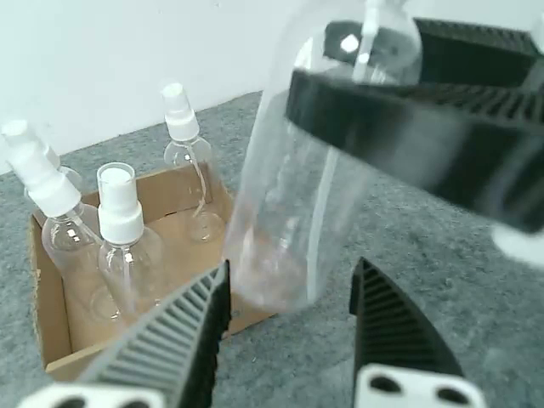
Please tell me the depth of the surface at (379,368) as seen from the camera.
a. 7.2 cm
b. 4.0 cm
a.
Depth of the surface at (212,24) from the viewer?
a. 104.1 cm
b. 48.6 cm
b.
Camera-to-surface at (121,353) range?
a. 8.6 cm
b. 14.8 cm
c. 3.0 cm
d. 5.1 cm
a.
Need to know if the surface at (131,348) is further from the camera than the surface at (219,193).
a. No
b. Yes
a.
How far away from the viewer does the surface at (235,19) sit?
a. 49.6 cm
b. 28.8 cm
c. 16.7 cm
a.
Camera-to-surface at (381,348) range?
a. 8.0 cm
b. 16.9 cm
a.
